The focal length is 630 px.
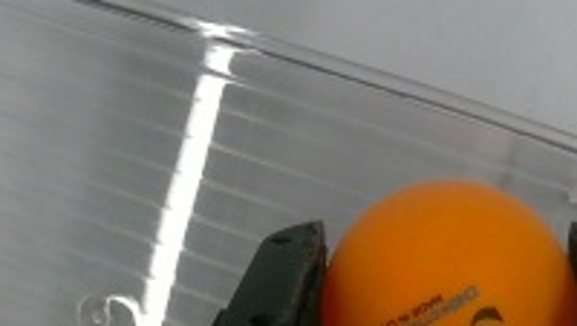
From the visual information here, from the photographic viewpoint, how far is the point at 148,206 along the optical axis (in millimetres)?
189

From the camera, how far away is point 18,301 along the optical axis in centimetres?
20.0

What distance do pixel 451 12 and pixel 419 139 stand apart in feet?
0.114

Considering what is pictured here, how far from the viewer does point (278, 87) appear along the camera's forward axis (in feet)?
0.590

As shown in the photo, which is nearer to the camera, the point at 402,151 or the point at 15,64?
the point at 402,151

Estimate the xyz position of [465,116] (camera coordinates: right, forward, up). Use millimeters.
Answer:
(49, 168, 13)

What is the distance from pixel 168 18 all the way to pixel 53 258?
78 mm

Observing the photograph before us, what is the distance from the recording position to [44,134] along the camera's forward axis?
0.642 ft

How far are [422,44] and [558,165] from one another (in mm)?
49

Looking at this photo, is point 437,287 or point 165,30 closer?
point 437,287

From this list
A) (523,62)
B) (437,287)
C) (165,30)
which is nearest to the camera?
(437,287)

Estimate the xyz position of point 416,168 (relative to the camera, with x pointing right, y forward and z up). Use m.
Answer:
(0.036, 0.171, -0.002)

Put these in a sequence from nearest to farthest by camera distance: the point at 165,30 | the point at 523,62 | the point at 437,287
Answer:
the point at 437,287, the point at 523,62, the point at 165,30

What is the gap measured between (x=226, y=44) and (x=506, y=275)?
0.127 meters

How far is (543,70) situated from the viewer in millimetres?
163

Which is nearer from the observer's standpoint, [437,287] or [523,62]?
[437,287]

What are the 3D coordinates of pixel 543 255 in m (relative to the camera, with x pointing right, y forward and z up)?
(0.033, 0.076, -0.012)

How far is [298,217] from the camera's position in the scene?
0.178 m

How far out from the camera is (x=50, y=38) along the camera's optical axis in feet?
0.640

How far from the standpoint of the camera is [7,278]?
201 millimetres

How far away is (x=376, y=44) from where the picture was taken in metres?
0.174

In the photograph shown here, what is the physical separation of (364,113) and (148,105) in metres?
0.061

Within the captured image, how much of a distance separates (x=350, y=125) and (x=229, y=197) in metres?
0.040
